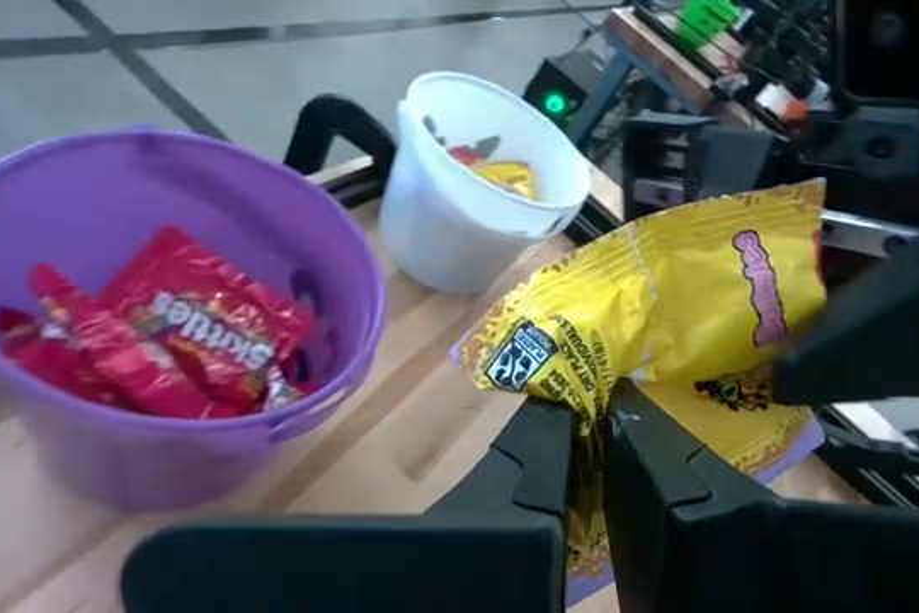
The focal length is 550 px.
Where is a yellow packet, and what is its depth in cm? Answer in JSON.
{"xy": [511, 176], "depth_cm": 45.7}
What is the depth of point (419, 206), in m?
0.381
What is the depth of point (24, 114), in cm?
133.1
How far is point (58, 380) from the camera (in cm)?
18.9
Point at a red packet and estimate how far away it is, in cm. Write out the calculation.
Pixel: (230, 329)
Endpoints: (132, 263), (276, 365)
Apparent span = √((276 - 132)² + (365 - 263)²) = 176 px
Physical span ≈ 7.8 cm
Depth = focal length × physical span / apparent span = 550 × 7.8 / 176 = 24.4 cm
